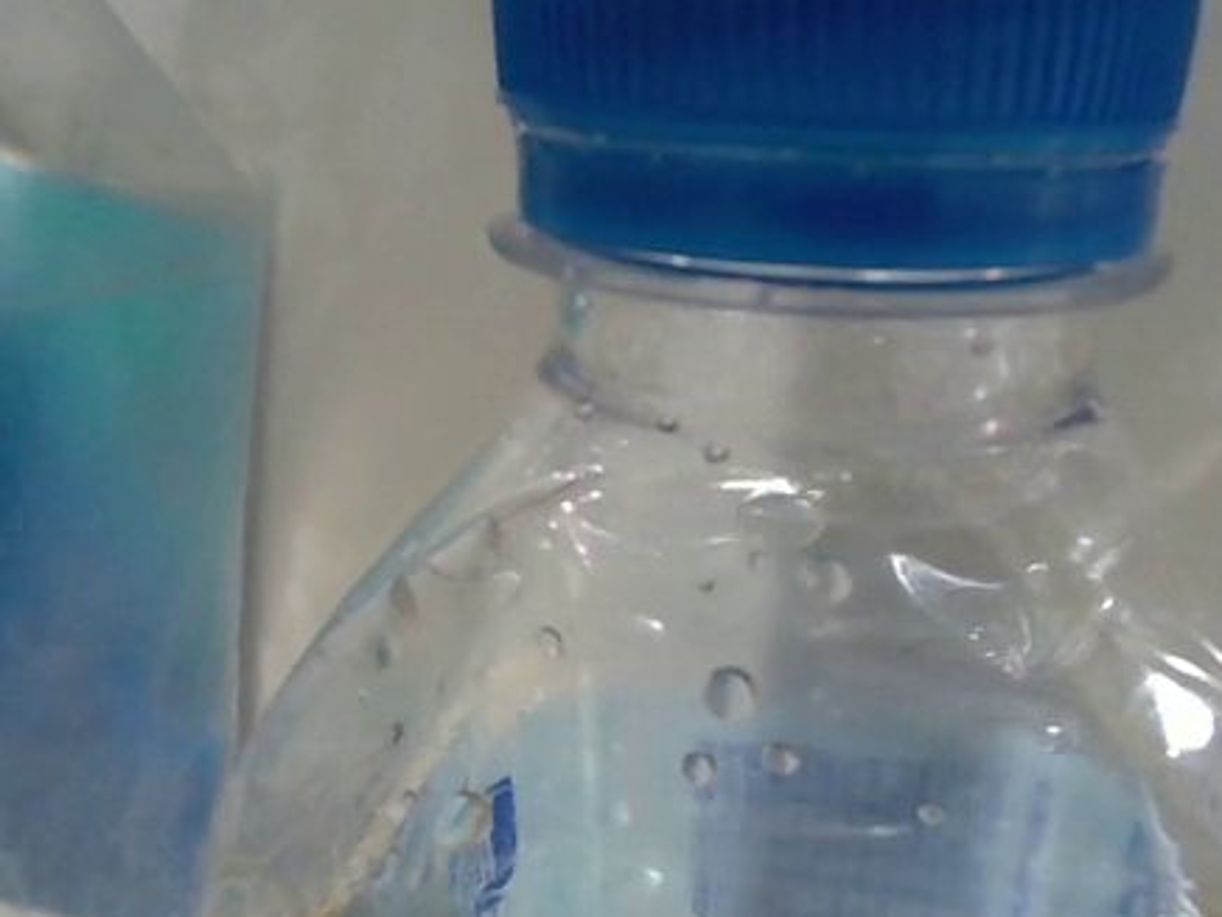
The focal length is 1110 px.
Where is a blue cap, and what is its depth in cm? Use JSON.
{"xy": [777, 60], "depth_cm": 7.9}
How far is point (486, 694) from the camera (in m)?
0.096
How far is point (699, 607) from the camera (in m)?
0.099
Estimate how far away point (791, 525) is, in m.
0.099
